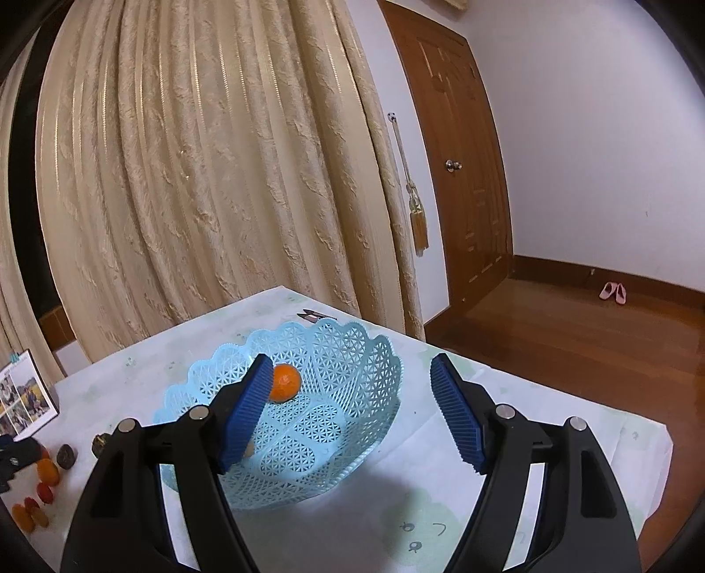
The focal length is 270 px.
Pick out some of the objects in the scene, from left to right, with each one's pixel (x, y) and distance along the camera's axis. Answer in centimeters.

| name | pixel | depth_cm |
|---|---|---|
| orange fruit | [287, 379] | 23.8 |
| light blue plastic basket | [347, 401] | 22.9 |
| gold curtain tassel | [419, 225] | 123.0 |
| brown wooden door | [452, 105] | 134.4 |

